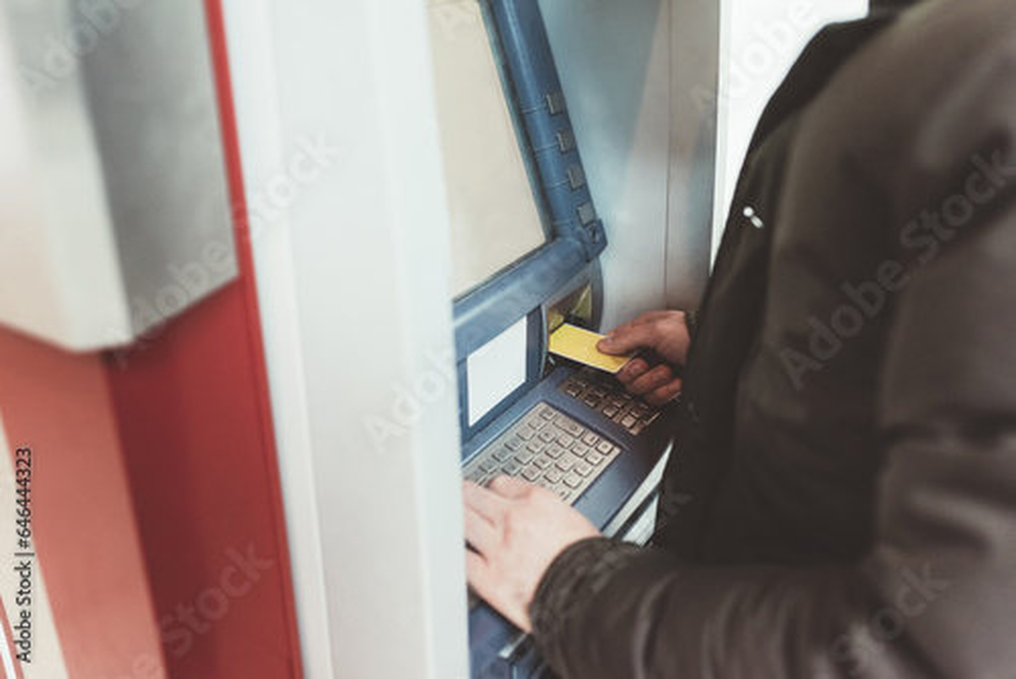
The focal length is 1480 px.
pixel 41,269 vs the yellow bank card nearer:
pixel 41,269
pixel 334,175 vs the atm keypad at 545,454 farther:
atm keypad at 545,454
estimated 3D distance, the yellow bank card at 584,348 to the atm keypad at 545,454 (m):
0.139
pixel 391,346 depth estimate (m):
0.837
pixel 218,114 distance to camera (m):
0.824
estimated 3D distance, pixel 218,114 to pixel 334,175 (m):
0.073
